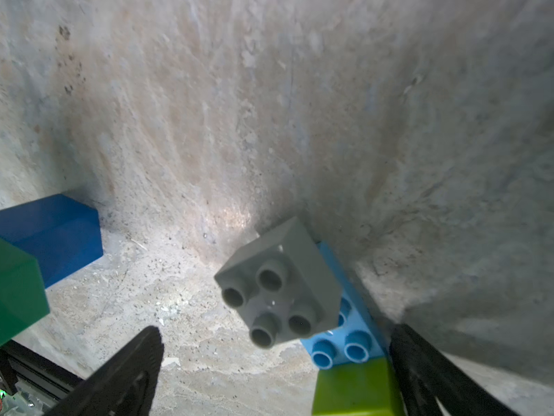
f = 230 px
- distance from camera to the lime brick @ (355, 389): 86 mm
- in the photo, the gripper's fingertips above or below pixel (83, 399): above
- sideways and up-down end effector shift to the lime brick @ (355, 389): right: 30 mm and down: 8 mm
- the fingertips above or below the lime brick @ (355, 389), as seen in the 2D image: above
